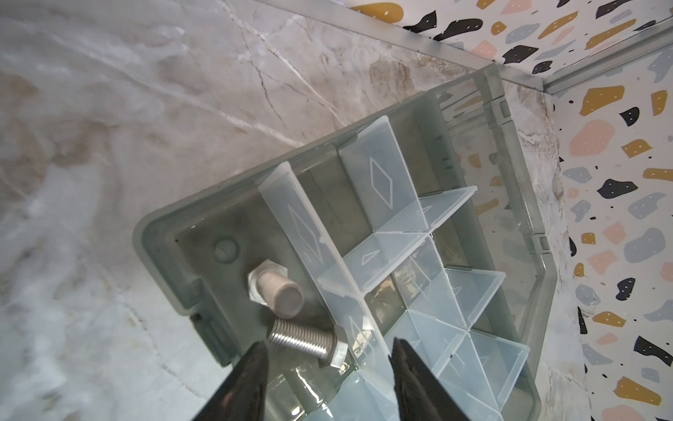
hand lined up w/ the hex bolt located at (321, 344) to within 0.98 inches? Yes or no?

no

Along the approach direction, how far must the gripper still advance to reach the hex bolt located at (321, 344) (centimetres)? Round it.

roughly 4 centimetres

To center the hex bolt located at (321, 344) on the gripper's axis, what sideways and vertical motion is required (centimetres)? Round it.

left 1 centimetre; down 4 centimetres

